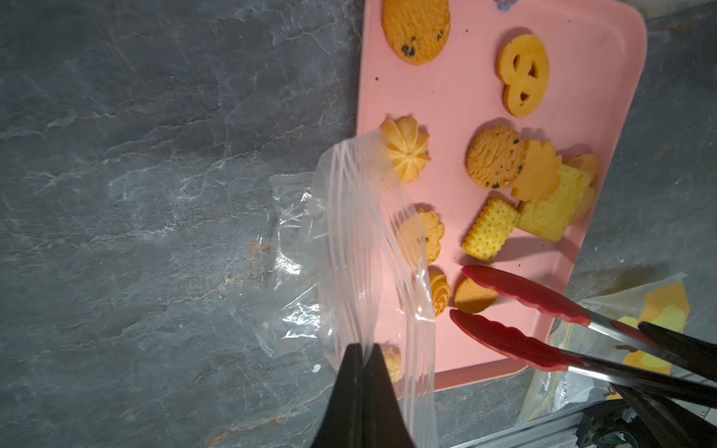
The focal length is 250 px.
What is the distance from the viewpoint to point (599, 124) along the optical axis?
20.9cm

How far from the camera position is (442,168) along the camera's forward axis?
18.2 cm

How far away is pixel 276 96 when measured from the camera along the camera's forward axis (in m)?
0.14

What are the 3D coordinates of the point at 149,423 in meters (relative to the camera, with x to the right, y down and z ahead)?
(-0.155, 0.142, 0.183)

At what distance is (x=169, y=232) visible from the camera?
0.491 ft

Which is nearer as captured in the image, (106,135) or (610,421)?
(106,135)

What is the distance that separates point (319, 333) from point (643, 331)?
0.799 ft

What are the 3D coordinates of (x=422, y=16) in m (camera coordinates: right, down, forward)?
(0.035, -0.108, 0.143)

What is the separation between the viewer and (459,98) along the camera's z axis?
0.17m

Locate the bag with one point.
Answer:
(357,232)

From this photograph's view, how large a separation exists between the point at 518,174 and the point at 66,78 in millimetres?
262

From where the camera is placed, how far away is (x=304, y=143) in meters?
0.15

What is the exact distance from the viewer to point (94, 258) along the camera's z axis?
0.469 ft

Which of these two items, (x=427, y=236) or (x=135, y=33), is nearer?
(x=135, y=33)

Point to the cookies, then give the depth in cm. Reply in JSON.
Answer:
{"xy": [497, 162], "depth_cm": 17.7}

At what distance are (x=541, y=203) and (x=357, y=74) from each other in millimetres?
170

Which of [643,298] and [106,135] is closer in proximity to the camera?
[106,135]

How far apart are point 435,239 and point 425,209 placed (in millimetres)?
23

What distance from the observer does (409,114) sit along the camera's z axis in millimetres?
164
